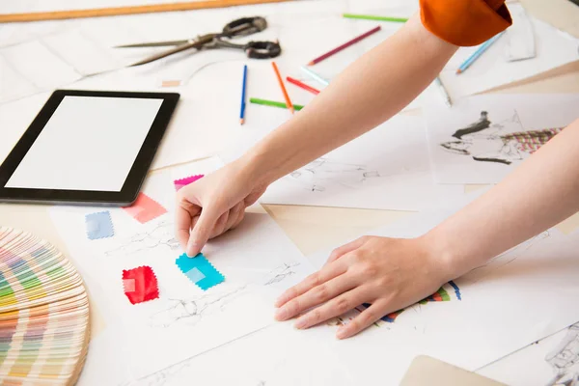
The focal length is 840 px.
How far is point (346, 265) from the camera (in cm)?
102.3
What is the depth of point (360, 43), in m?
1.40
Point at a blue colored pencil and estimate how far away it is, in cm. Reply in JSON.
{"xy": [243, 96], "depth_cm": 129.3}
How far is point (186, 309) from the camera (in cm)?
101.8
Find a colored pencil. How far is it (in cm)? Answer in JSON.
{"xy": [344, 45], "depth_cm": 138.8}
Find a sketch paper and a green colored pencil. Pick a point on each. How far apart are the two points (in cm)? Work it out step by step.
Sketch paper: at (179, 297), depth ≈ 102.9 cm
Green colored pencil: at (374, 17), depth ≈ 144.8 cm
Gap in the image plane ≈ 51.1 cm
Depth gap = 144.8 - 102.9 = 41.9 cm
Total distance = √(gap in the image plane² + depth gap²) = √(51.1² + 41.9²) = 66.1 cm
